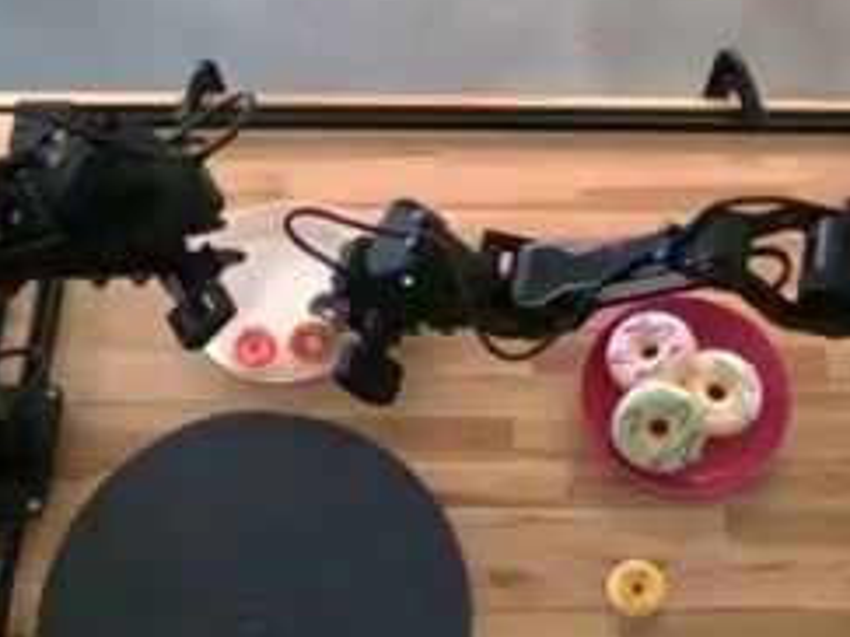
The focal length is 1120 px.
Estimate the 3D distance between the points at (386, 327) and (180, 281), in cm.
21.6
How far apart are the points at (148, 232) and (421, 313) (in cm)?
25.5
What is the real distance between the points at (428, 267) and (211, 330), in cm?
17.8
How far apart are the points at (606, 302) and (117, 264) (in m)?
0.377
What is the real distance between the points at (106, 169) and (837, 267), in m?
0.501
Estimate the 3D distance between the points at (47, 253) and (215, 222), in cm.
21.9
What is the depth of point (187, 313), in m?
0.865
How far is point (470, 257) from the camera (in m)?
0.917
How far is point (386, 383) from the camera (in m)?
1.011
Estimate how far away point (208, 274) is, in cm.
86.2
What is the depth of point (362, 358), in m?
0.992
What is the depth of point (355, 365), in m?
0.989
